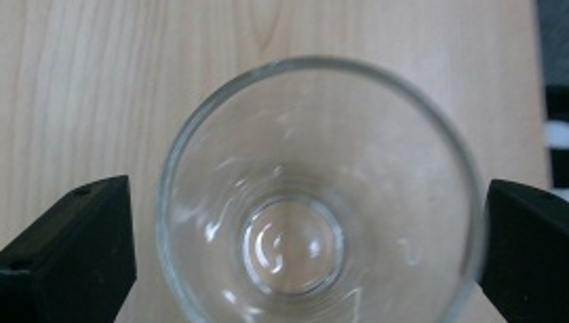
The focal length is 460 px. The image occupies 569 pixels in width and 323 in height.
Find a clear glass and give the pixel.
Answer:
[321, 218]

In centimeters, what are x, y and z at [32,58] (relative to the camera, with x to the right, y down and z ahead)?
(-11.7, -4.8, 21.0)

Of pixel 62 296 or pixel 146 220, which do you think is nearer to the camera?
pixel 62 296

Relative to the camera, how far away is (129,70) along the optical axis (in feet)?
0.688

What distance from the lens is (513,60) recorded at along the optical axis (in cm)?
21.9

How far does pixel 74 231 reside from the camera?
0.074m

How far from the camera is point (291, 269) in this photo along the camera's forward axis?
0.594 ft

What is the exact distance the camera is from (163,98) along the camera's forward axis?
20.7 centimetres

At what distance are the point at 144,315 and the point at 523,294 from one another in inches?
5.80

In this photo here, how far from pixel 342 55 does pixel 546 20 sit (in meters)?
0.863

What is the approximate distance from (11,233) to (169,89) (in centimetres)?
9.3

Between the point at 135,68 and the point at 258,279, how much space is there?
0.111m

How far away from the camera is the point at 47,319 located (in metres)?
0.064

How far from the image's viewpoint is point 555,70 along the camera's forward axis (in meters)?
0.883

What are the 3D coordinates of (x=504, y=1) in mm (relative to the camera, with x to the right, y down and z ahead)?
(104, -76, 226)

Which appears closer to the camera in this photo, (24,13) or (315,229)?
(315,229)

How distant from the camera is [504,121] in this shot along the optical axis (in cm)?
21.2
